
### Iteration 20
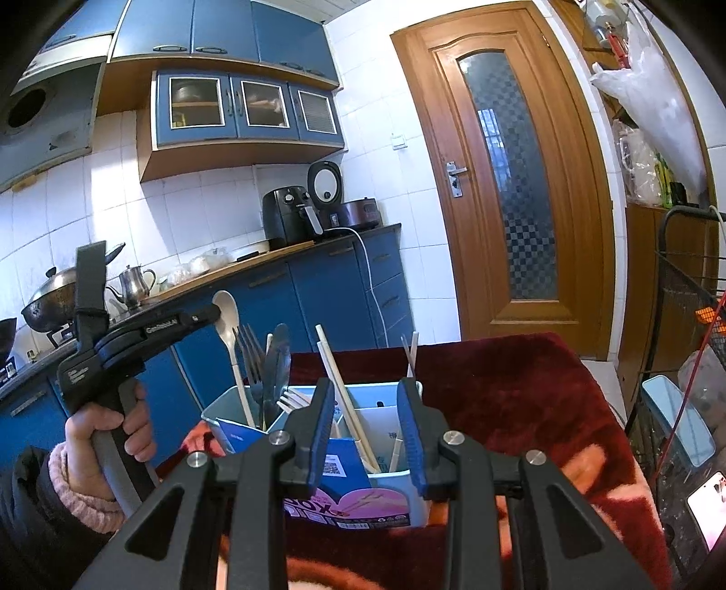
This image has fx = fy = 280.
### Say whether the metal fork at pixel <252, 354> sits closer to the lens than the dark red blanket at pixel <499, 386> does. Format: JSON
{"value": true}

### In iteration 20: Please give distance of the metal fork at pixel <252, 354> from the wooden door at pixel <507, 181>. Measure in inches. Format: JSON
{"value_in": 50.7}

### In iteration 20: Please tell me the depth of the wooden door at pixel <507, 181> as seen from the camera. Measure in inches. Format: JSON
{"value_in": 41.1}


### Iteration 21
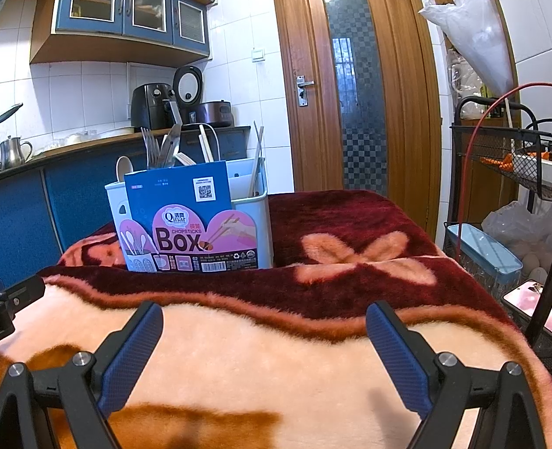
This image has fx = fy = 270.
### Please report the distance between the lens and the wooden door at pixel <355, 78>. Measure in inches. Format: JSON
{"value_in": 49.3}

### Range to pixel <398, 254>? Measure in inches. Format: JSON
{"value_in": 11.9}

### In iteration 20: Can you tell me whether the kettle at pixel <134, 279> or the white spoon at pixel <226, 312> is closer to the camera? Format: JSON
{"value": "white spoon"}

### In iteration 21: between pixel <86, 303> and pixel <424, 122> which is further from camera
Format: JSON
{"value": "pixel <424, 122>"}

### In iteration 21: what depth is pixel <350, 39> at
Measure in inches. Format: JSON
{"value_in": 46.1}

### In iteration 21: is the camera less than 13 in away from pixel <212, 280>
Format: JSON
{"value": true}

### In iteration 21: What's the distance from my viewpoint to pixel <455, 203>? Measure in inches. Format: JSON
{"value_in": 18.9}

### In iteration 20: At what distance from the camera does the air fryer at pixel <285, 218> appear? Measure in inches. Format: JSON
{"value_in": 44.1}

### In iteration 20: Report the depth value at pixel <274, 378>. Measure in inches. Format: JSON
{"value_in": 9.0}

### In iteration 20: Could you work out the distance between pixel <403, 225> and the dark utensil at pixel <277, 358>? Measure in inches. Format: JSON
{"value_in": 54.0}

